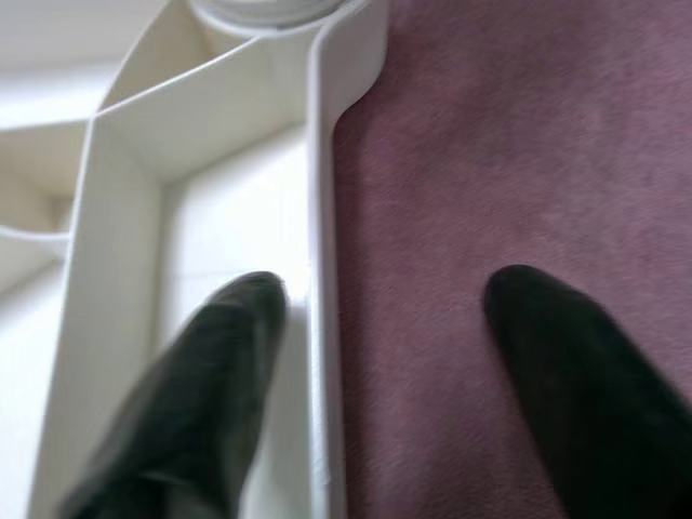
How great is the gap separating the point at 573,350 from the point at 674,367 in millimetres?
54

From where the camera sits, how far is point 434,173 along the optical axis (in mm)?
130

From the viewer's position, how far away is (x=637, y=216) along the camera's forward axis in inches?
4.58

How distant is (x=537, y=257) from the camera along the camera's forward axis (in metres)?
0.11

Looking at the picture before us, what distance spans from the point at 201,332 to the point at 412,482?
0.06 m

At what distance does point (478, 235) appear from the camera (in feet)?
0.39

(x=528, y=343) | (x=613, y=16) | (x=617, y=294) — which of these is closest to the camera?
(x=528, y=343)

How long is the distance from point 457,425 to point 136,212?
10.7cm

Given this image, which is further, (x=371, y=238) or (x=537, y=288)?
(x=371, y=238)

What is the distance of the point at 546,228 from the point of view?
0.380 ft

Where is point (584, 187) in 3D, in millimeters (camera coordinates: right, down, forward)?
(65, -20, 121)

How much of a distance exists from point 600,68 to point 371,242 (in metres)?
0.09

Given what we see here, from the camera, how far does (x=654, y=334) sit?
0.10 m

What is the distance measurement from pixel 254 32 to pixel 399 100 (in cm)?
5.1

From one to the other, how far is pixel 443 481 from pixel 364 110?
0.11m

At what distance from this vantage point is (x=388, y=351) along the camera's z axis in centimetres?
10.8

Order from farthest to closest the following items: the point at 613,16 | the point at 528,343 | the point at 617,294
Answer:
the point at 613,16, the point at 617,294, the point at 528,343

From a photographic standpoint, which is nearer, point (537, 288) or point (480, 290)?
point (537, 288)

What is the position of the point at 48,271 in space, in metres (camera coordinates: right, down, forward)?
(-0.095, 0.004, 0.138)

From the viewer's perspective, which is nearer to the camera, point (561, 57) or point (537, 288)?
point (537, 288)

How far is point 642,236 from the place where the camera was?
0.11 m

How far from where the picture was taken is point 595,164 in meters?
0.12

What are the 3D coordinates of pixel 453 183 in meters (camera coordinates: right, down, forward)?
(0.030, -0.022, 0.127)
